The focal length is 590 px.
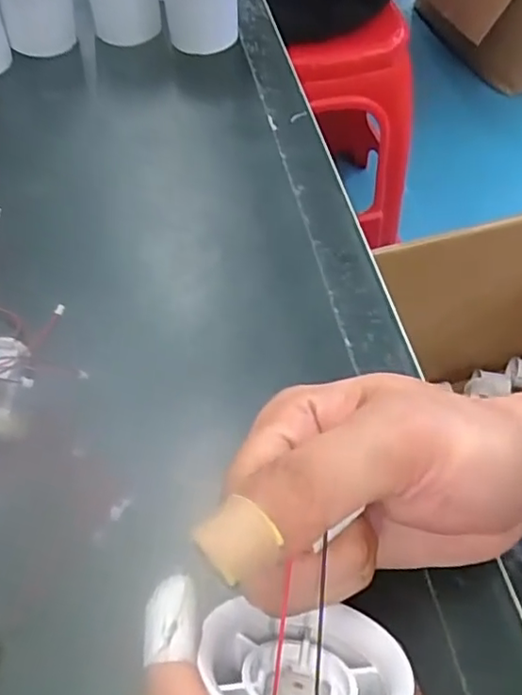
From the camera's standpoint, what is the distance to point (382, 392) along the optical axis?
0.173 metres

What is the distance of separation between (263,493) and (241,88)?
0.332 m

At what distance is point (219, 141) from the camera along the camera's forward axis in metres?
0.371

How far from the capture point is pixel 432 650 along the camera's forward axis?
21.1 centimetres

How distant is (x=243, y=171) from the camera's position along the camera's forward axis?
1.154 feet

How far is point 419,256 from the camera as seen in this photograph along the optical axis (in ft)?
2.413

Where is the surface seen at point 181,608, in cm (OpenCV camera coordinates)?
(-2.1, 6.8, 15.3)

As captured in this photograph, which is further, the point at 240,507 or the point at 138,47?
the point at 138,47

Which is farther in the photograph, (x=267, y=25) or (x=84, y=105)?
(x=267, y=25)

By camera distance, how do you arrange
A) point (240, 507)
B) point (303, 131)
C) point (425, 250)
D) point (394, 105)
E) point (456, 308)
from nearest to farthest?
point (240, 507) < point (303, 131) < point (425, 250) < point (456, 308) < point (394, 105)

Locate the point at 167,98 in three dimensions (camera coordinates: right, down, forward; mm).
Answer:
(-64, -170, 393)

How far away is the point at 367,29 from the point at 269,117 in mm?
699

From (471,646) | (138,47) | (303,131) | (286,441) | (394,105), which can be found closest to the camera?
(286,441)

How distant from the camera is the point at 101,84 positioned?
40.0 cm

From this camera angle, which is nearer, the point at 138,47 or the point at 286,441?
the point at 286,441

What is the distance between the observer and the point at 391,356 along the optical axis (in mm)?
273

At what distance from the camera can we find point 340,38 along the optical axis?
3.112 ft

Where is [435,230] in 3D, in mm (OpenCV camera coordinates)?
(580, -391, 1969)

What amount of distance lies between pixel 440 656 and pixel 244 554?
0.113m

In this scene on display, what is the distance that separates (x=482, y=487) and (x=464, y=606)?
7.9 cm

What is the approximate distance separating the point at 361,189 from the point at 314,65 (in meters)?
0.597

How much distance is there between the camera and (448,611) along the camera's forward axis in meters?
0.217

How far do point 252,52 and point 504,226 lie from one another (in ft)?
1.505
